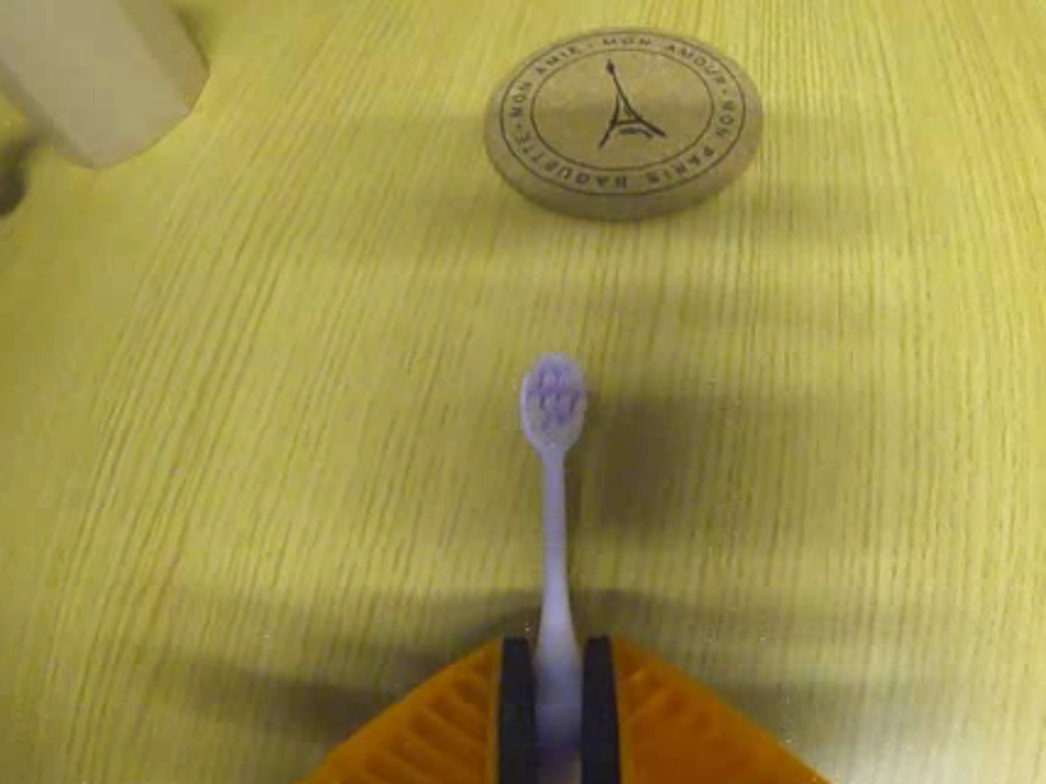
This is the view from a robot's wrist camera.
### Depth reading at the round tan coaster?
The camera is 248mm from the round tan coaster.

### In this picture, how far from the camera is the cup?
It's about 212mm away.

### Tell me the width of the round tan coaster in the real world.
Close to 88mm.

